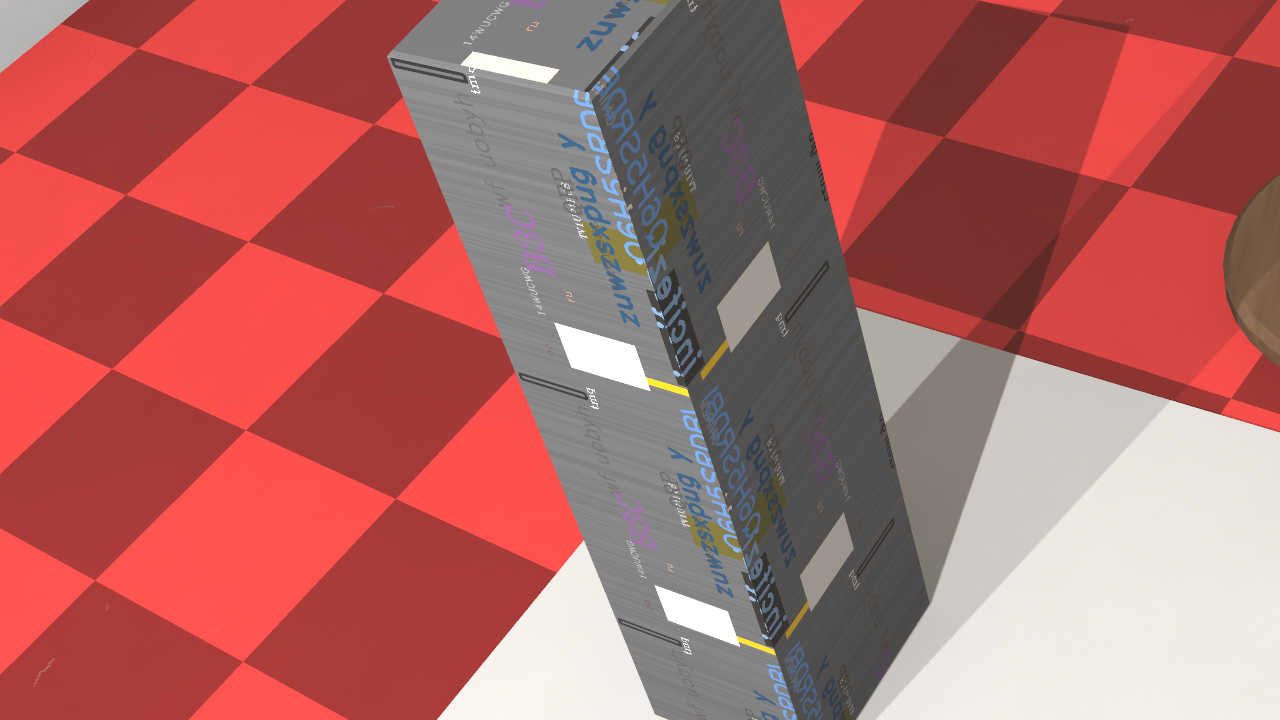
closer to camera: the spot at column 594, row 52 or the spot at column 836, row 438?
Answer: The spot at column 594, row 52.
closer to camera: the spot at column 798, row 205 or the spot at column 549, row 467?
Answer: The spot at column 798, row 205.
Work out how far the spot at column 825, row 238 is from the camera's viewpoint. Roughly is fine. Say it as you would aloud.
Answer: Thirty-eight centimetres.
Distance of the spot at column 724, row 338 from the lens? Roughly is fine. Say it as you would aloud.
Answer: Thirty-six centimetres.
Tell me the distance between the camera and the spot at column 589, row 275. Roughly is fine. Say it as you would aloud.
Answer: Thirty-five centimetres.
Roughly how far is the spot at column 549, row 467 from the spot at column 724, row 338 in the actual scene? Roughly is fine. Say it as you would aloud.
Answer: Sixteen centimetres.
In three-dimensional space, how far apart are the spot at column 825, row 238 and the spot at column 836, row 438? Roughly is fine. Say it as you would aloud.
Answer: Four centimetres.
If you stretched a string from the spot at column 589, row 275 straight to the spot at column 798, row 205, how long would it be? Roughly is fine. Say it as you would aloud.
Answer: Four centimetres.
